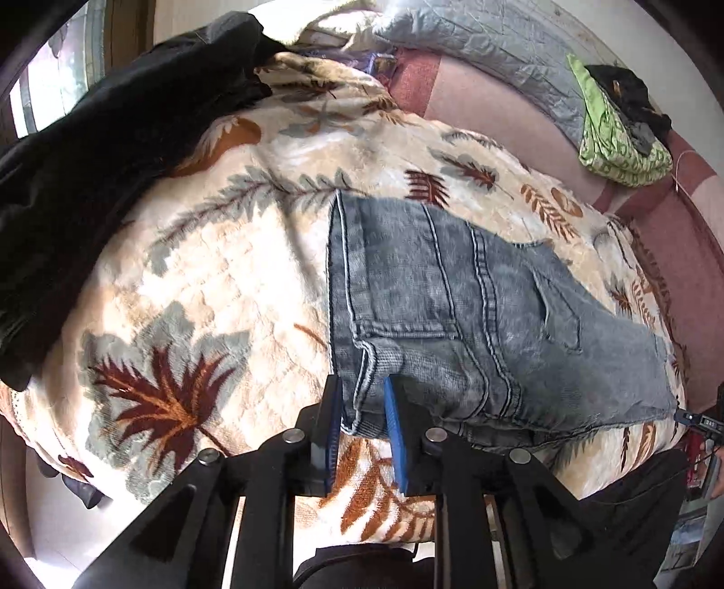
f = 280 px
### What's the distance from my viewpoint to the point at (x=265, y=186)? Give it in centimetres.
Approximately 22.0 centimetres.

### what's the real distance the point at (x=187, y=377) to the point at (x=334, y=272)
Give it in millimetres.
Straight line: 117 millimetres.

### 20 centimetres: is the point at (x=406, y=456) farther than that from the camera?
No.

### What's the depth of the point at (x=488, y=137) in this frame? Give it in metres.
It's roughly 0.525 metres from the lens.

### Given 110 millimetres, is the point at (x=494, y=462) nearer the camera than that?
Yes.

